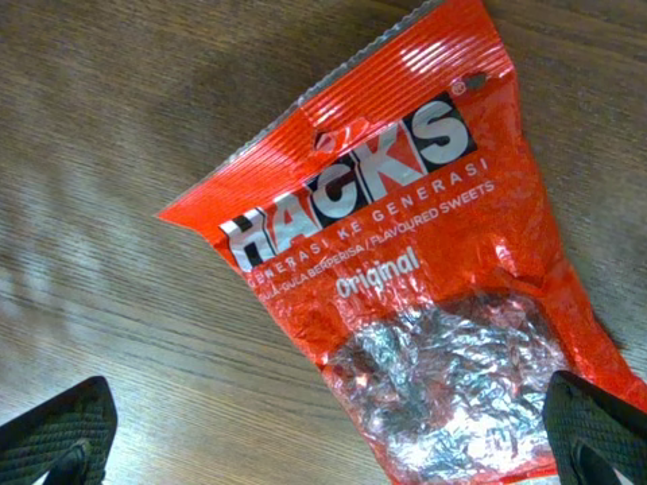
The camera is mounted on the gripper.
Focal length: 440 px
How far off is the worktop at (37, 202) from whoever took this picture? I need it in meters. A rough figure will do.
approx. 0.19 meters
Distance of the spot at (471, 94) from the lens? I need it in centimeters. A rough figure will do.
approx. 12 centimeters
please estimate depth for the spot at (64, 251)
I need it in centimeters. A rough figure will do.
approx. 19 centimeters
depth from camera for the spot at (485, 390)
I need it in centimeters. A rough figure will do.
approx. 14 centimeters
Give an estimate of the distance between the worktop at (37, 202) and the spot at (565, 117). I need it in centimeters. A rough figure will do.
approx. 21 centimeters
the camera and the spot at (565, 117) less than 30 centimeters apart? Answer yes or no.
yes
